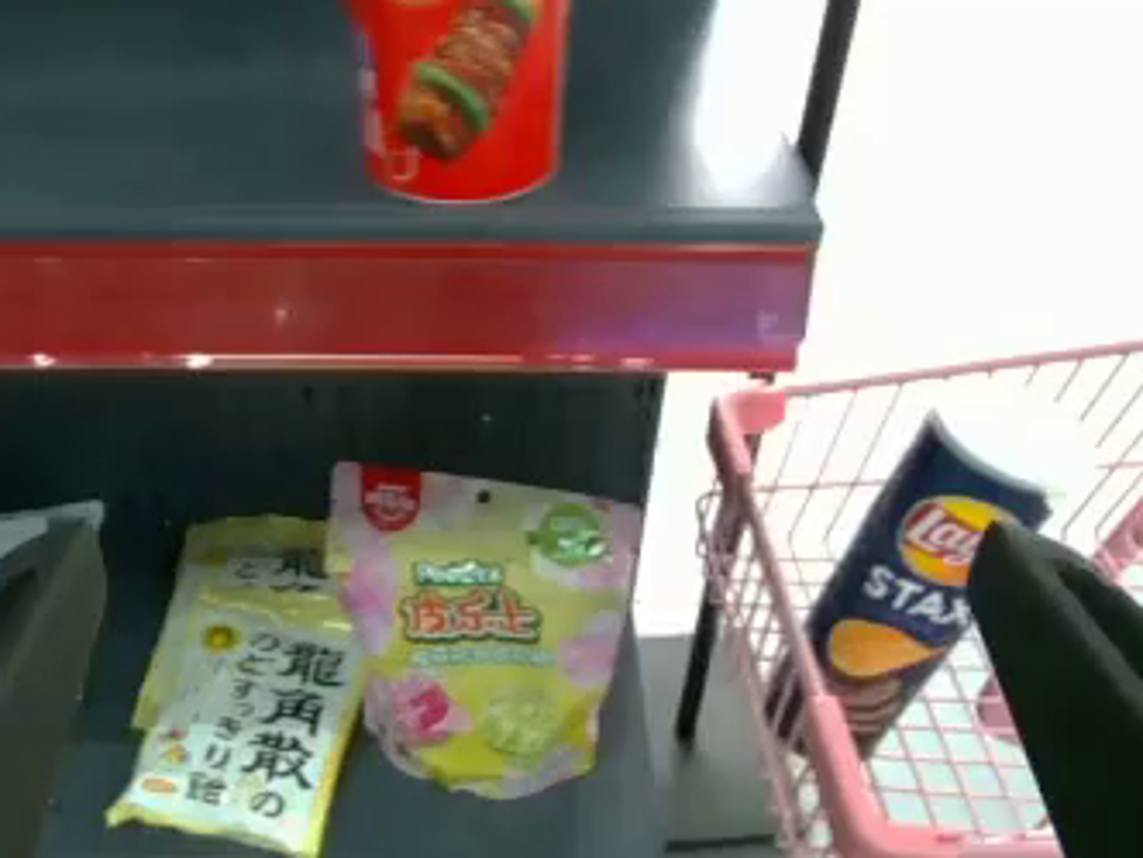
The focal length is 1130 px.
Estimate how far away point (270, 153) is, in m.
0.401
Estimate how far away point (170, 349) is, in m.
0.380
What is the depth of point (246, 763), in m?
0.698
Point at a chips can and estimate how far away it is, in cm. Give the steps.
Position in the image: (459, 36)
Edge pixels: (363, 91), (562, 91)
Size in pixels = 562 − 363 = 199 px
Physical size ≈ 6.4 cm
Depth = focal length × physical size / size in pixels = 1130 × 6.4 / 199 = 36.3 cm
